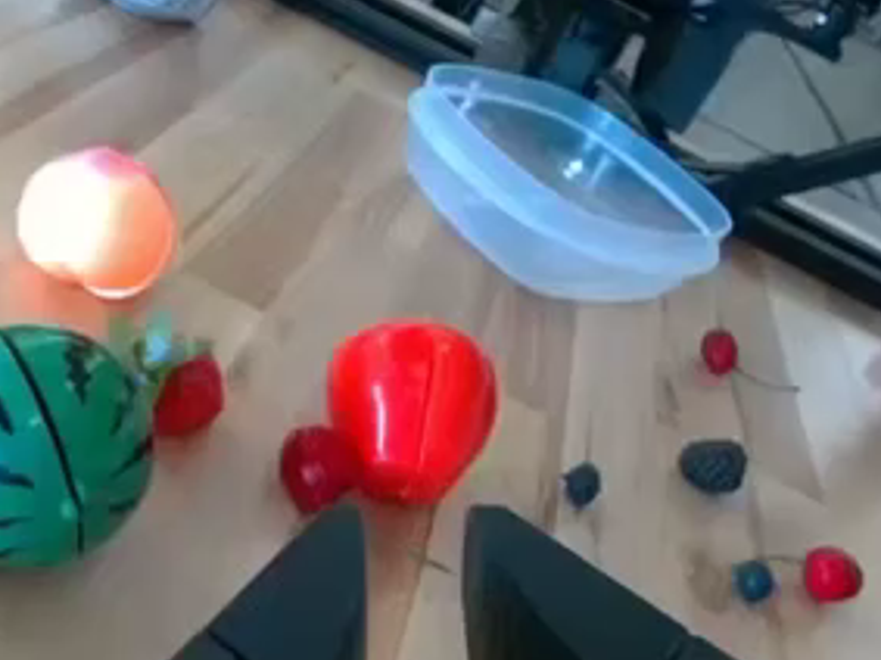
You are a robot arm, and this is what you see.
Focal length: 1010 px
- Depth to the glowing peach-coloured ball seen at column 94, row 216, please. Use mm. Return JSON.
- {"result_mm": 338}
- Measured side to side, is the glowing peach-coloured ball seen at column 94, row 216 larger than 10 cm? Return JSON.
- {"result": false}
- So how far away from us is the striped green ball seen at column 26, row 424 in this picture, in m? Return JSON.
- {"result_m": 0.227}
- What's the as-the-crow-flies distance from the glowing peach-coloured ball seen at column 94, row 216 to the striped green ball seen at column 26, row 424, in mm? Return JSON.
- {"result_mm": 129}
